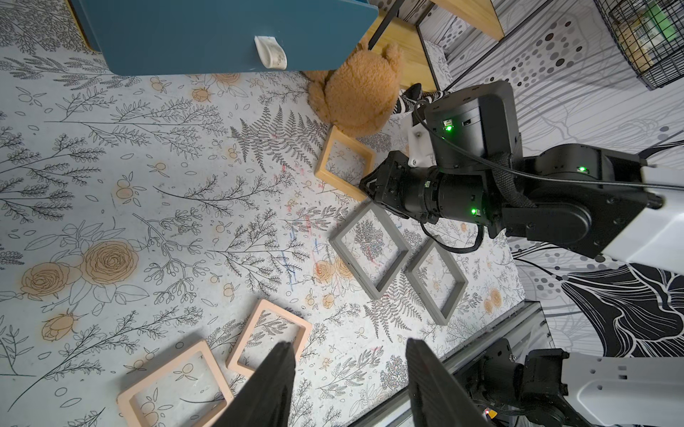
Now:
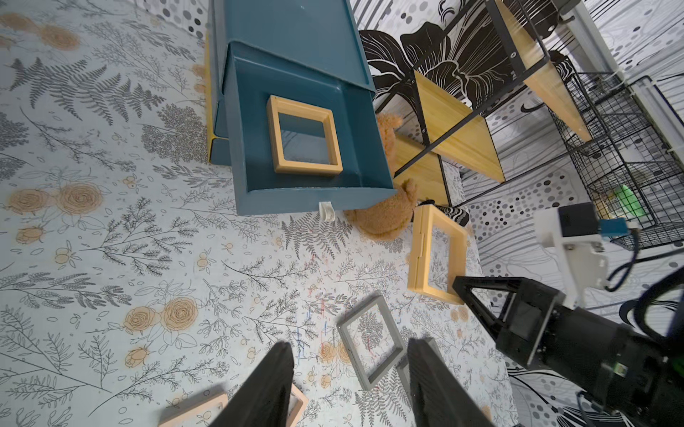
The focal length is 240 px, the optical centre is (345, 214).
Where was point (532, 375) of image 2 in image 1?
[536, 253]
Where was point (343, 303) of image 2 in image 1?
[333, 216]
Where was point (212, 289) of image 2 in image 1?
[151, 224]
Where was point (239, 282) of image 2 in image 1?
[189, 210]
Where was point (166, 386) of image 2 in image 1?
[118, 350]
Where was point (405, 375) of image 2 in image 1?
[414, 277]
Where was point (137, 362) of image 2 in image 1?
[63, 332]
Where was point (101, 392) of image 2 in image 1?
[17, 378]
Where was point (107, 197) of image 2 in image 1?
out of view
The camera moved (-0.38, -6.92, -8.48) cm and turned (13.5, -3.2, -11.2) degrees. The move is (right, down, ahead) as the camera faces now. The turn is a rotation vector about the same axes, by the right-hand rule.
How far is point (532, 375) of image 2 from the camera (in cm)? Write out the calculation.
Match in image 1: (536, 253)
Lens distortion: small, but non-square pixels can throw off triangulation
Depth by eye ~ 65.6 cm
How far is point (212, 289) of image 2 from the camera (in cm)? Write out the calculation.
Match in image 1: (151, 224)
Lens distortion: small
Corrected for the turn = (151, 224) rotated by (-13.5, 3.2, 11.2) degrees = (165, 244)
Disparity in x = 165 - 212 = -47 px
Pixels from centre = 165 - 345 = -180 px
Depth = (focal length * move right - pixels from centre * move ahead) / disparity = (240 * (-0.38) - (-180) * (-8.48)) / (-47) = (-91.2 - 1526.4) / (-47) = -1617.6 / (-47) = 34.4 cm
